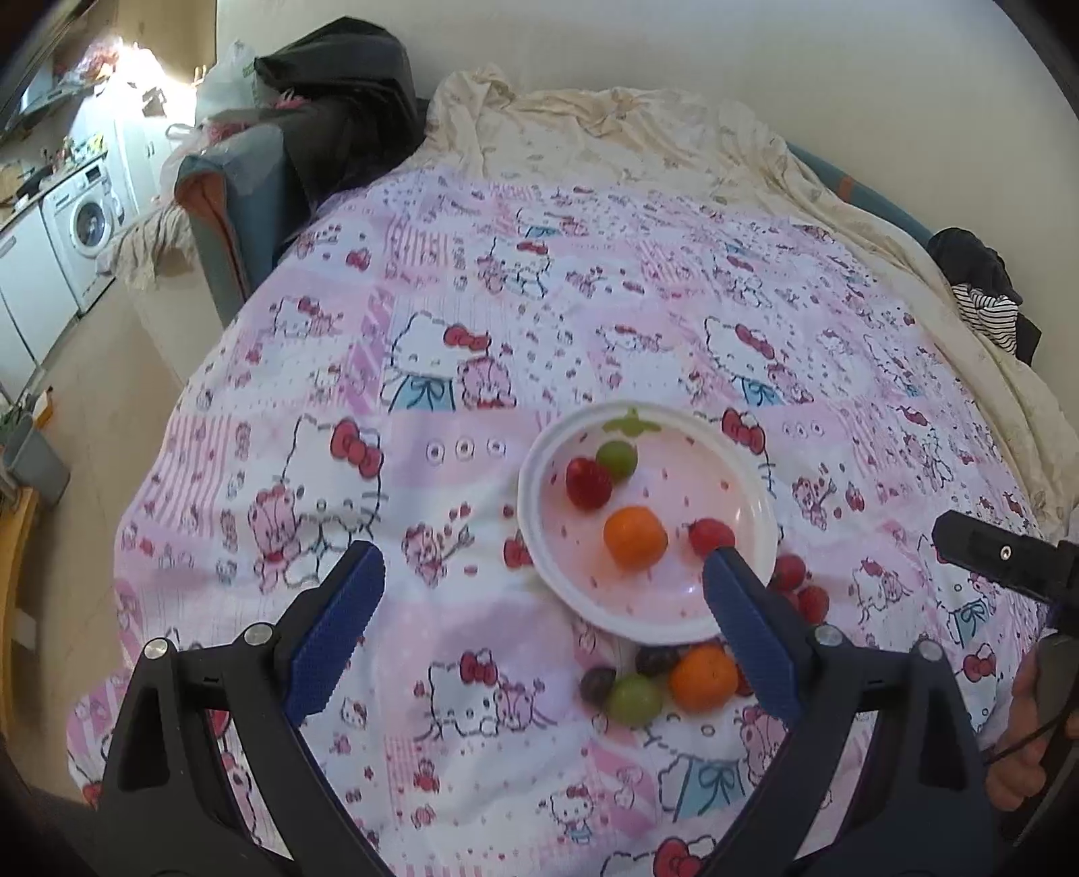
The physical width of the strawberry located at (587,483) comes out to 0.034 metres.
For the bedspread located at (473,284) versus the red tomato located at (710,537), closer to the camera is the red tomato.
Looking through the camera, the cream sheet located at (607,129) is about 1.055 metres away.
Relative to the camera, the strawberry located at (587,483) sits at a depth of 0.276 metres.
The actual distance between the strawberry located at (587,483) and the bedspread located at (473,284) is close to 0.271 metres.
